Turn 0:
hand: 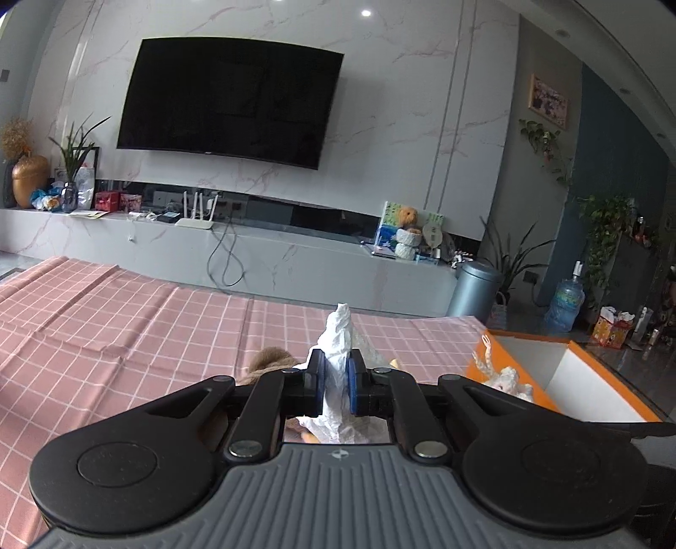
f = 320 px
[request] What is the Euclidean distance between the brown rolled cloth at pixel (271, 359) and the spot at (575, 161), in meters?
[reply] 2.685 m
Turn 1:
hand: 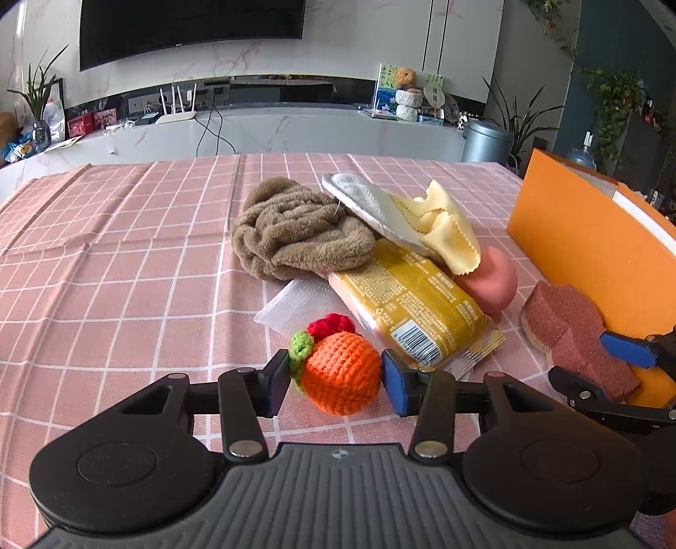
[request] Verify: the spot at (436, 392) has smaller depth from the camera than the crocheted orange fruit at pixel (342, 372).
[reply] Yes
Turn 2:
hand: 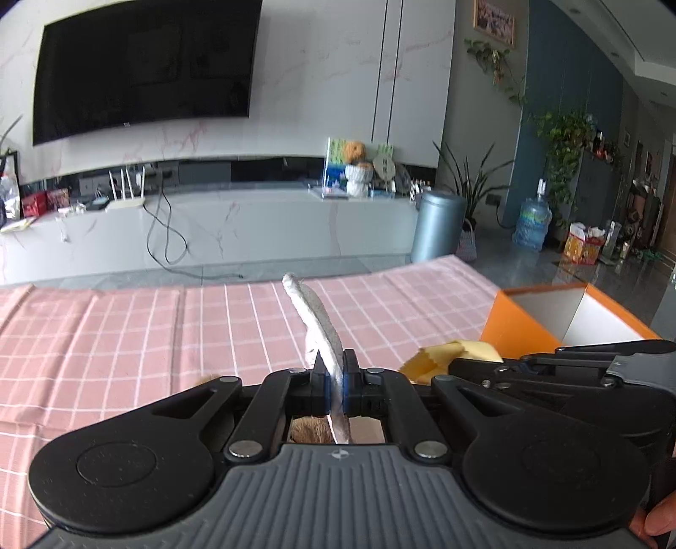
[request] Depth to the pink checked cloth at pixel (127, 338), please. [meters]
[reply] 0.336 m
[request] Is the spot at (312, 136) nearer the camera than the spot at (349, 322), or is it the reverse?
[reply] The spot at (349, 322)
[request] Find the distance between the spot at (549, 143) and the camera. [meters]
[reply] 2.005 m
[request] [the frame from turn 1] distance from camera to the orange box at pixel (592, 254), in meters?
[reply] 0.223 m
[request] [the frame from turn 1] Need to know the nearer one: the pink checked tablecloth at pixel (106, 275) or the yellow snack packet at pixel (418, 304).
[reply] The yellow snack packet
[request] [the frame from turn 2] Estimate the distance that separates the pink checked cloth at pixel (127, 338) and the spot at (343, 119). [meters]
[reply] 1.549 m
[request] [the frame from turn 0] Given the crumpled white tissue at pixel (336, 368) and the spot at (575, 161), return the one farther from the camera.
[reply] The spot at (575, 161)
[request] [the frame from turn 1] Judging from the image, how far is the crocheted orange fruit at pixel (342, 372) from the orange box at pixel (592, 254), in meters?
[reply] 0.261 m
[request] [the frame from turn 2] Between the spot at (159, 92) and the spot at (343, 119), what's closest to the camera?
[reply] The spot at (159, 92)
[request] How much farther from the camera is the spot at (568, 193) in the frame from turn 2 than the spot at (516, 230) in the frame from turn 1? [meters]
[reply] 1.697 m
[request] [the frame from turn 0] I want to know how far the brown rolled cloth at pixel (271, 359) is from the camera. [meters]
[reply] 0.369 m
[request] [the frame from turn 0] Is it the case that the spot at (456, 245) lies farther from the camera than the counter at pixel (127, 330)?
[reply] Yes
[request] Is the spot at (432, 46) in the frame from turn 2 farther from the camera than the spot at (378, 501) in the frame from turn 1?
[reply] Yes
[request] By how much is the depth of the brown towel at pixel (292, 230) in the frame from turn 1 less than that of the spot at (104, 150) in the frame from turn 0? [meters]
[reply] 1.197 m
